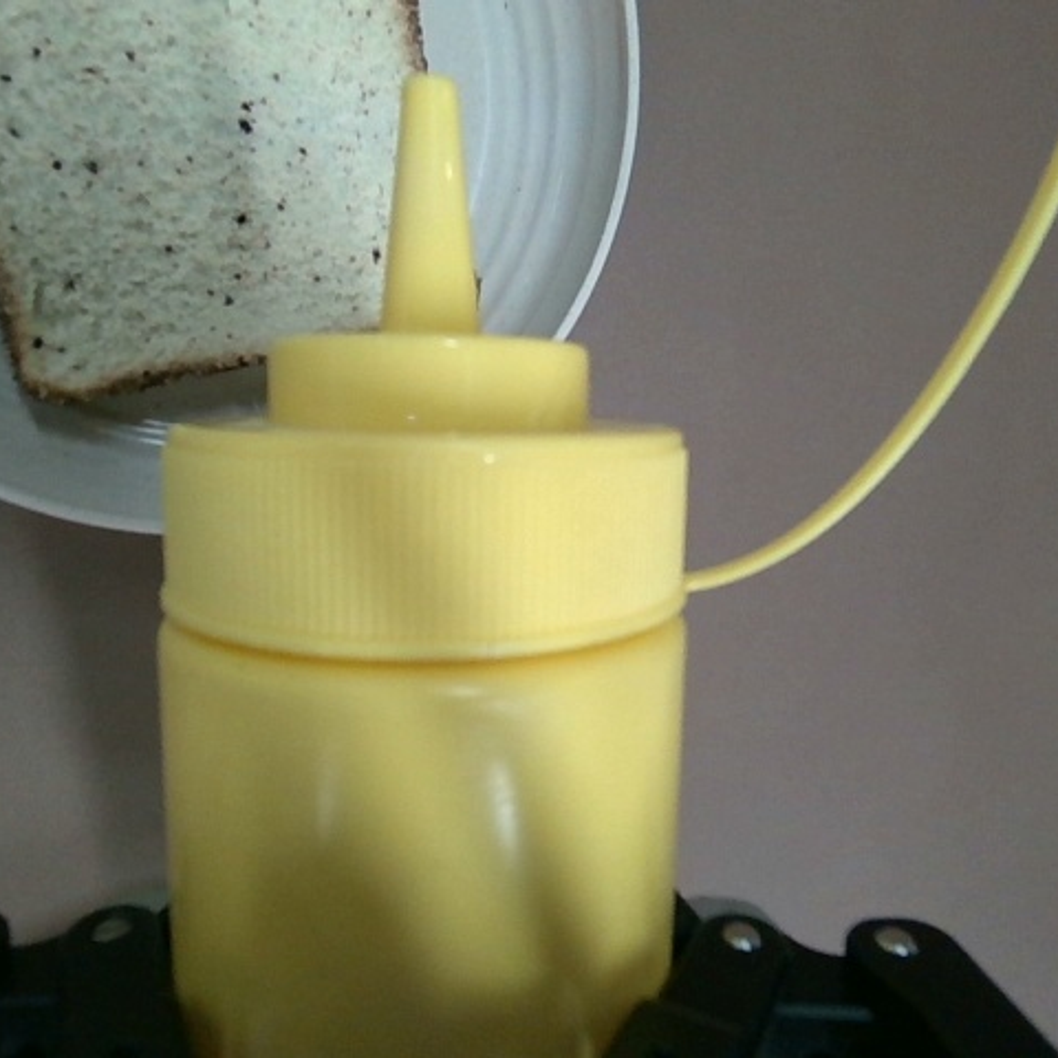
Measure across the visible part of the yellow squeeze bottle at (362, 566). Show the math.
Actual size ≈ 5.0 cm
Opposite edges: (166, 566), (682, 566)
Apparent size = 682 − 166 = 516 px
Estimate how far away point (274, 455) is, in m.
0.068
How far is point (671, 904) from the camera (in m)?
0.096
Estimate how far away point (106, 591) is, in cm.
22.4
